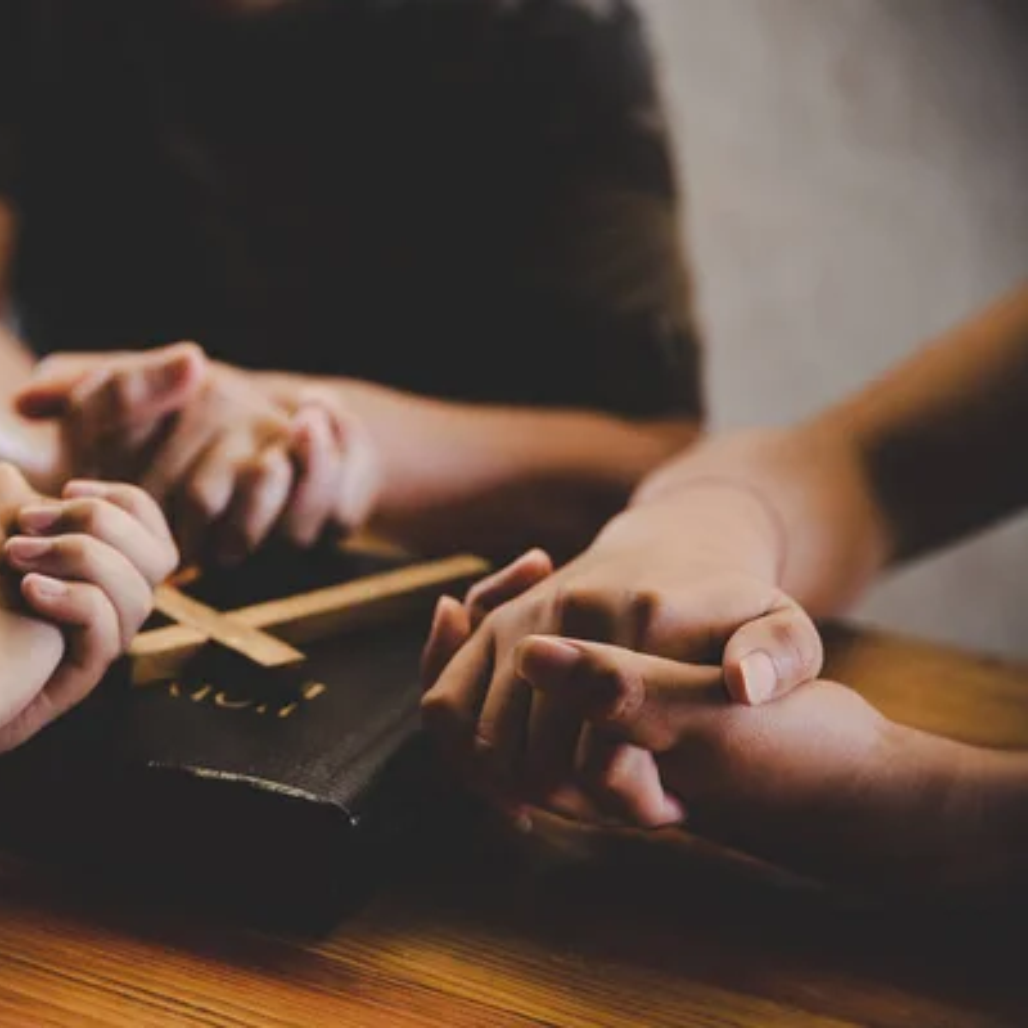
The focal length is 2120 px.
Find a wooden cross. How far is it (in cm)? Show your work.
Pixel: (291, 618)
Edges: (129, 654), (487, 571)
Size in the image = sqrt((487 - 129)^2 + (654 - 571)^2) = 367 px
Actual size ≈ 13.3 cm
Depth = focal length * actual size / size in the image = 2120 * 13.3 / 367 = 76.8 cm
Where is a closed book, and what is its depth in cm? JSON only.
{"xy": [240, 764], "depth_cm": 67.0}
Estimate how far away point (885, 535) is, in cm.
92.5
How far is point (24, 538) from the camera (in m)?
0.692
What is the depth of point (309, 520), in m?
0.881
